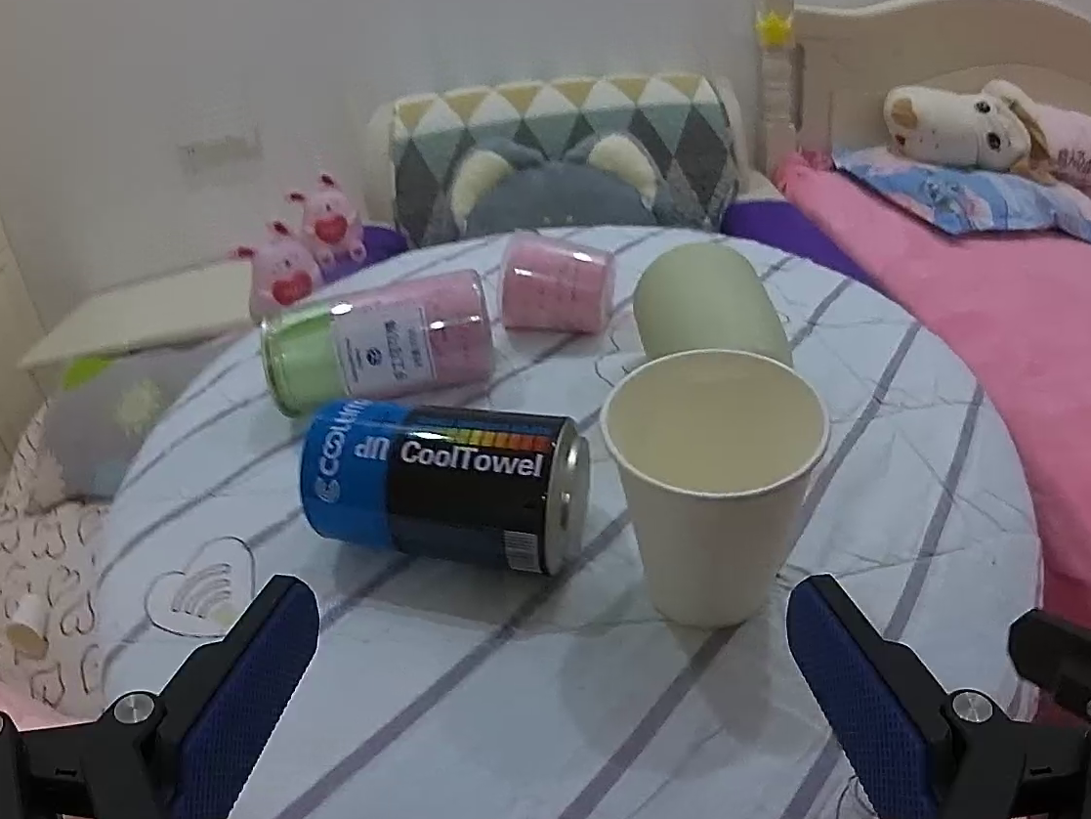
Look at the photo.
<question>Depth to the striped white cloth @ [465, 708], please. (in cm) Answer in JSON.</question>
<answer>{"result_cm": 19.4}</answer>
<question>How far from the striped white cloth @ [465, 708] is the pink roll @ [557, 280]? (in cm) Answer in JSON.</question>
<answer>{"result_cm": 26.1}</answer>
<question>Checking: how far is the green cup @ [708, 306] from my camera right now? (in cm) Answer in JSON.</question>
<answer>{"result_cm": 28.2}</answer>
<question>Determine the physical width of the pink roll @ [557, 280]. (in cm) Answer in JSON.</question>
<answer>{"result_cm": 7.1}</answer>
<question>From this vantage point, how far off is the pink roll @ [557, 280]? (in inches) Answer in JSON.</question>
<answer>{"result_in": 14.7}</answer>
